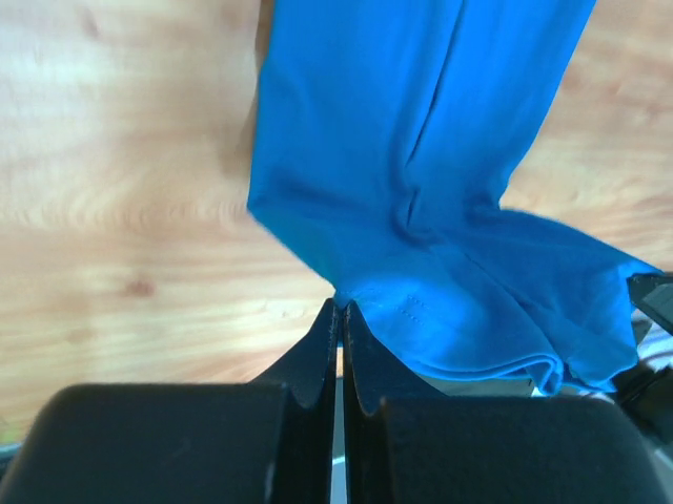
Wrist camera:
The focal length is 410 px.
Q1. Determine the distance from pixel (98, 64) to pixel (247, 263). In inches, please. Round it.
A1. 5 in

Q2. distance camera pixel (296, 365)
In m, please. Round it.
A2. 0.09 m

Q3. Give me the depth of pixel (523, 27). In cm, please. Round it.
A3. 25 cm

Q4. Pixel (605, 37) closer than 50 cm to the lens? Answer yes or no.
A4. yes

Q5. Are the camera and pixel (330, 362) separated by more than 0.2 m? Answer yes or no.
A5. no

